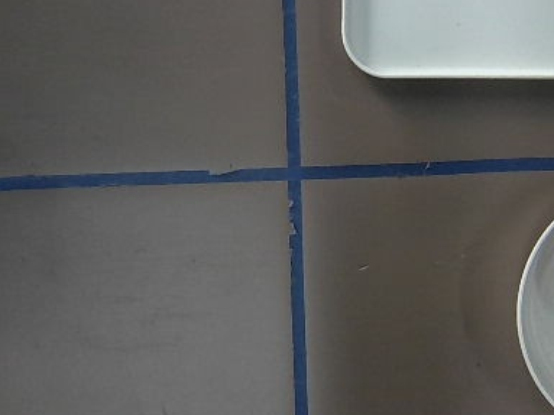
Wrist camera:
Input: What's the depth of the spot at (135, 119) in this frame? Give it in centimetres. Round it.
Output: 51 cm
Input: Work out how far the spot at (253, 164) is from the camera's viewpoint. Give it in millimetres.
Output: 509 mm
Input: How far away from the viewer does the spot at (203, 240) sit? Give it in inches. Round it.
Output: 20 in
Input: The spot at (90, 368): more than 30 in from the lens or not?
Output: No
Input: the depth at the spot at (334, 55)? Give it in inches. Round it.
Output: 20 in
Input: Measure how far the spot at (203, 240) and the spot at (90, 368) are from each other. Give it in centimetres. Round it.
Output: 13 cm
